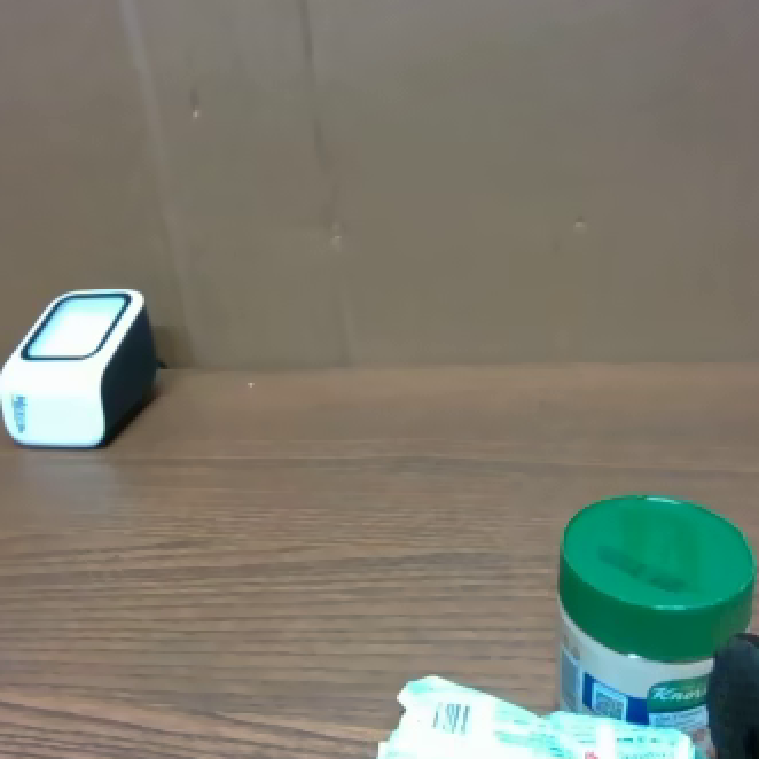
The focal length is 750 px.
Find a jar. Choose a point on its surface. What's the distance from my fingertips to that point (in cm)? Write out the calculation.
Where the fingertips would meet: at (354, 678), depth ≈ 9.5 cm
Jar: at (654, 590), depth ≈ 24.4 cm
Ahead = object depth - fingertip depth = 24.4 - 9.5 = 14.9 cm
Right of the fingertips ≈ 9.9 cm
Down from the fingertips ≈ 2.6 cm
Total distance = sqrt(ahead^2 + right^2 + down^2) = sqrt(14.9^2 + 9.9^2 + 2.6^2) = 18.1 cm
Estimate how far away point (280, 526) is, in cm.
44.7
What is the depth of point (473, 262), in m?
0.594
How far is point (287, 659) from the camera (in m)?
0.348
